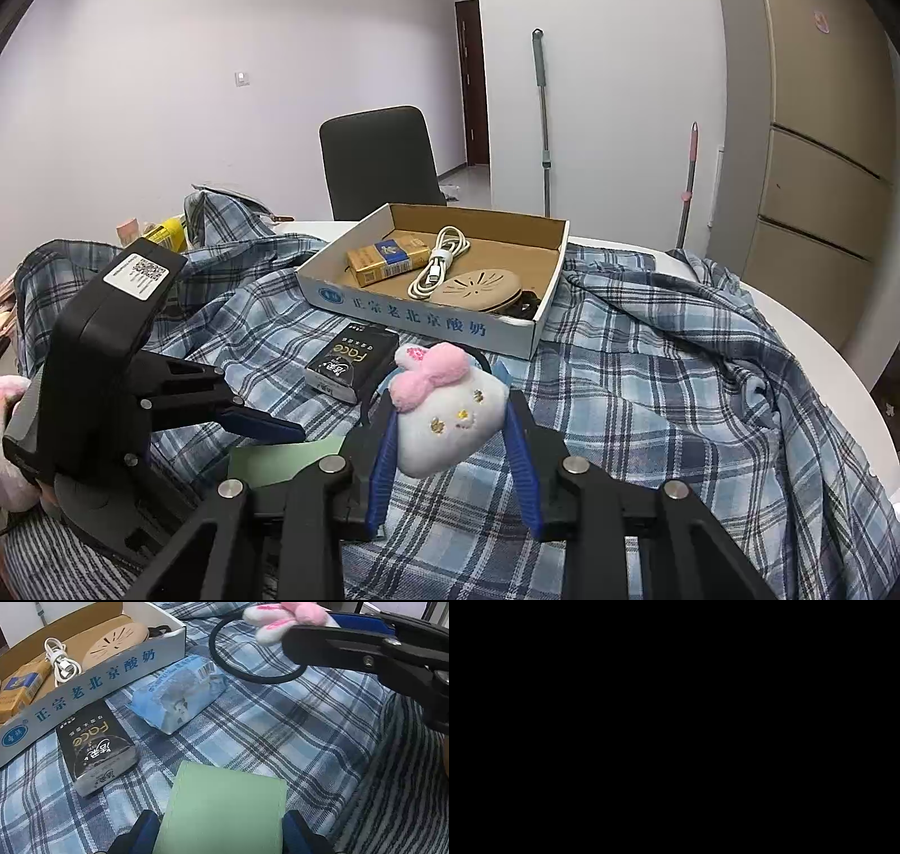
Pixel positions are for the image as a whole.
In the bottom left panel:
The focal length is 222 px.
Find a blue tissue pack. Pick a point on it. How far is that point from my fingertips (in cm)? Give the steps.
Where the fingertips would meet: at (220, 812), depth ≈ 13.1 cm
Blue tissue pack: at (178, 696), depth ≈ 14.9 cm
Ahead = object depth - fingertip depth = 14.9 - 13.1 = 1.8 cm
Right of the fingertips ≈ -2.9 cm
Down from the fingertips ≈ -7.6 cm
Distance = sqrt(ahead^2 + right^2 + down^2) = sqrt(1.8^2 + (-2.9)^2 + (-7.6)^2) = 8.3 cm
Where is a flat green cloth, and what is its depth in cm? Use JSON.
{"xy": [222, 836], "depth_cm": 11.2}
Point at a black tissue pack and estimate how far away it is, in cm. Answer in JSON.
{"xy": [99, 743], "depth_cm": 12.9}
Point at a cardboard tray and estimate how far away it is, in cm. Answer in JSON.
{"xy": [95, 682], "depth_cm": 16.5}
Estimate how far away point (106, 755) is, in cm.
12.5
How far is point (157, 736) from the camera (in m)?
0.164
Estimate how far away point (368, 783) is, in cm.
12.9
